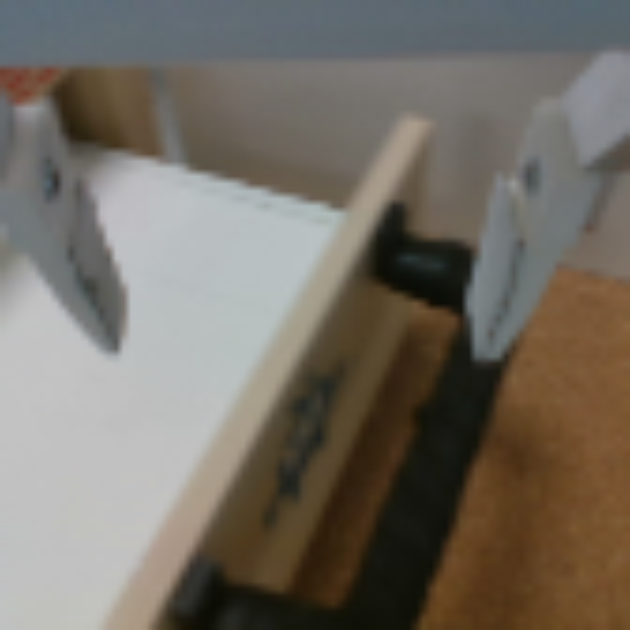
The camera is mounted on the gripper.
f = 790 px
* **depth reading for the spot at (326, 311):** 13.7in
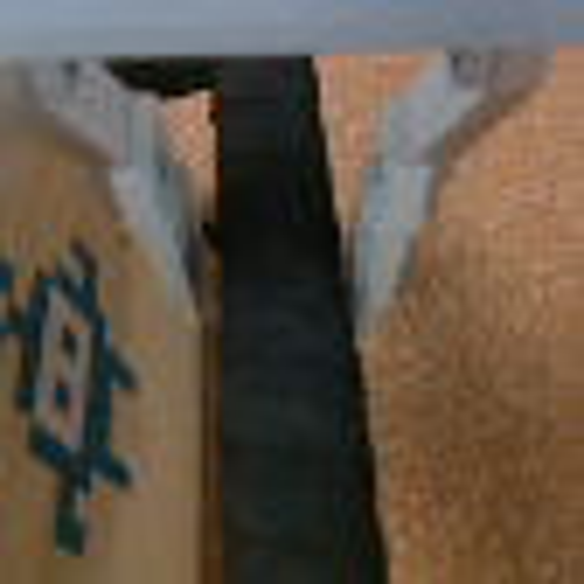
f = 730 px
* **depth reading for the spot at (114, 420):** 8.8in
